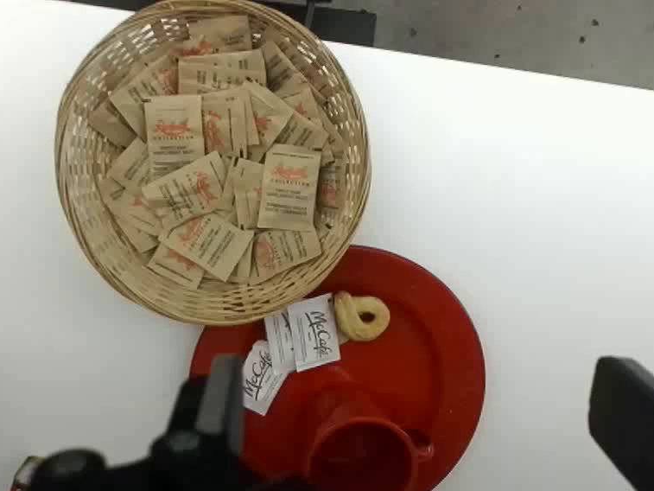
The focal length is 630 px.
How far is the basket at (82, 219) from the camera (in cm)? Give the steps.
Real size ≈ 20.5 cm
Edge pixels: (55, 162), (371, 162)
Size in the image = 371 - 55 = 316 px
Distance = focal length · real size / size in the image = 630 · 20.5 / 316 = 40.9 cm
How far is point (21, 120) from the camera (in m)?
0.479
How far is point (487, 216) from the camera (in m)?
0.525
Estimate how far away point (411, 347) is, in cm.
53.5
